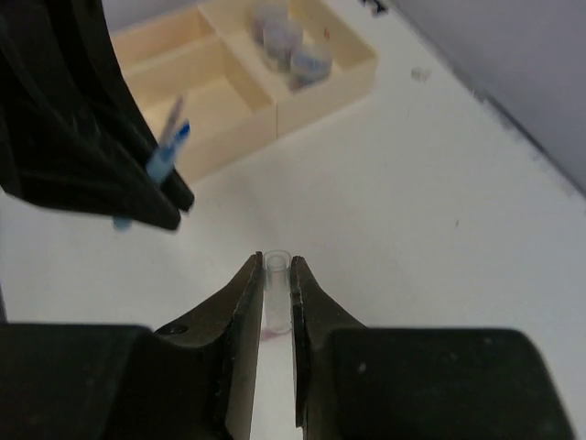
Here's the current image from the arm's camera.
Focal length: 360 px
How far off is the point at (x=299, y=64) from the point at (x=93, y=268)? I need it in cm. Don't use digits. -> Thirty-eight centimetres
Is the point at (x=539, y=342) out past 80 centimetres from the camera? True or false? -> False
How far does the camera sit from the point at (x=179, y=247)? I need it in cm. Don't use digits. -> Forty-four centimetres
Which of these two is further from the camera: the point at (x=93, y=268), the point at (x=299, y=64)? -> The point at (x=299, y=64)
